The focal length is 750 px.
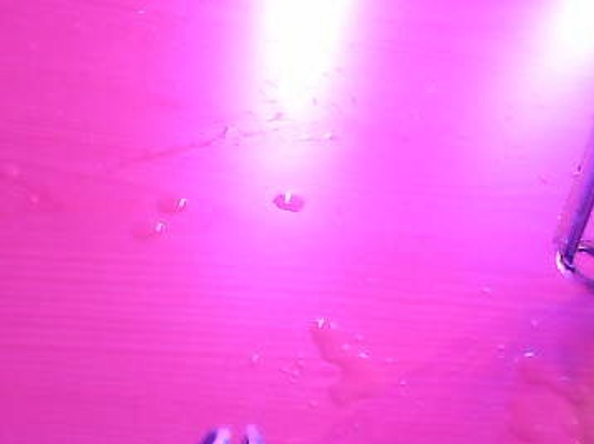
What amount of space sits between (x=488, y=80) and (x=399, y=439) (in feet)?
0.820

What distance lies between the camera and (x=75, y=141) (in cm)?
34.9

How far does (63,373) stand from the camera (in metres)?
0.259

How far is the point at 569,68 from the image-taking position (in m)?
0.458

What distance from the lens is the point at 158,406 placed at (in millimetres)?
254

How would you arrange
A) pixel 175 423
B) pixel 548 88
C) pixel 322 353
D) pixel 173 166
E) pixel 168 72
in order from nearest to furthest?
1. pixel 175 423
2. pixel 322 353
3. pixel 173 166
4. pixel 168 72
5. pixel 548 88

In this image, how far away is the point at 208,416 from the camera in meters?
0.254

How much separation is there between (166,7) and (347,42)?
0.370 feet

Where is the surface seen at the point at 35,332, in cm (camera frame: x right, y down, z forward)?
(-9.1, 3.8, 26.9)

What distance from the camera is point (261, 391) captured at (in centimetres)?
26.2

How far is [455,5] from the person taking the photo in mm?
505

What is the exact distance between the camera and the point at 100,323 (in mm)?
275

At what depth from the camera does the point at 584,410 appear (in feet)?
0.896

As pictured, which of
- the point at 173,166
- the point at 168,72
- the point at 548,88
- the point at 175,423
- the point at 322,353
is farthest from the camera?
the point at 548,88

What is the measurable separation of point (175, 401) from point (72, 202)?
4.21 inches

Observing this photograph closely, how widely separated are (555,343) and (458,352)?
4.0 centimetres

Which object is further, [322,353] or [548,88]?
[548,88]

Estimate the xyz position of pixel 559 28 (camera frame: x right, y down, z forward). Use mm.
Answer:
(177, -130, 498)

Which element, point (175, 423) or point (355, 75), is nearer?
point (175, 423)

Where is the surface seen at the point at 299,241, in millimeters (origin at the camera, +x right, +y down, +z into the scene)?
(1, 8, 318)

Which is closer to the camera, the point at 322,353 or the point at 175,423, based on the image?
the point at 175,423

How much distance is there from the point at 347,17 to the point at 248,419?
0.298 metres

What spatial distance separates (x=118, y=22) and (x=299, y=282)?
219 mm
